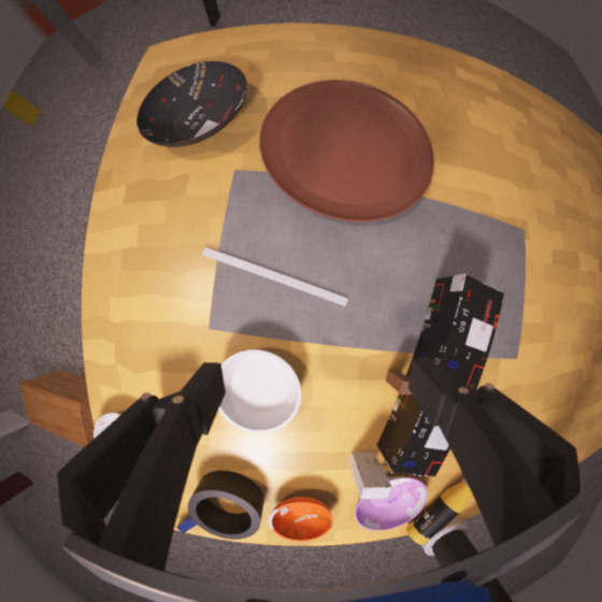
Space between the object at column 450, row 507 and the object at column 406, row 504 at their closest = 2.6 cm
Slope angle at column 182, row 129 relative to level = 0°
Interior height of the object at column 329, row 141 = 1.3 cm
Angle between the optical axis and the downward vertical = 1°
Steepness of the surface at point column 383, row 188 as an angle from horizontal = 0°
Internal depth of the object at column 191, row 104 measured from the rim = 4.9 cm
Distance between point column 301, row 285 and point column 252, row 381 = 12.6 cm
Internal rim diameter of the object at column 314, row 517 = 8.0 cm
